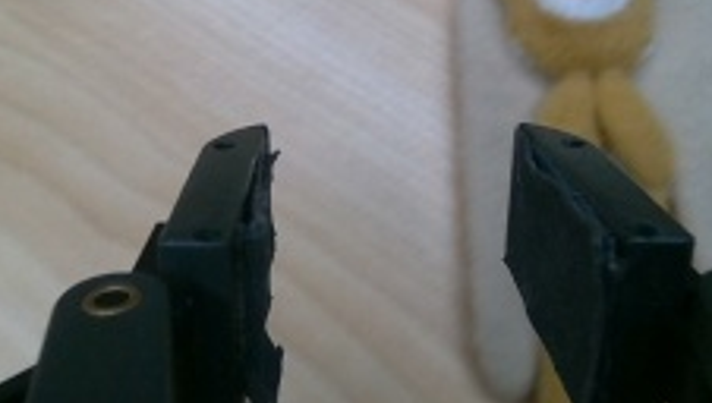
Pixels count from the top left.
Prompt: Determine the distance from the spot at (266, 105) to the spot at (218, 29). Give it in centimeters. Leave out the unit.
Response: 3.0

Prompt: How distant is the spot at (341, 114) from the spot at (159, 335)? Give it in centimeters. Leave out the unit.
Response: 13.6

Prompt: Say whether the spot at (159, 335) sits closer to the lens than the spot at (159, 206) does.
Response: Yes

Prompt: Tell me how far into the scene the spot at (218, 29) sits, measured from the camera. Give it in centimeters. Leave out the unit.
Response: 20.2

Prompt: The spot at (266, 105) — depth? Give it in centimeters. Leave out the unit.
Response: 19.5

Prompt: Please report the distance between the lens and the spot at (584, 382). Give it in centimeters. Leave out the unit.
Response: 7.9

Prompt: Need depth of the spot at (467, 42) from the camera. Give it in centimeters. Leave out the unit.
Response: 19.2

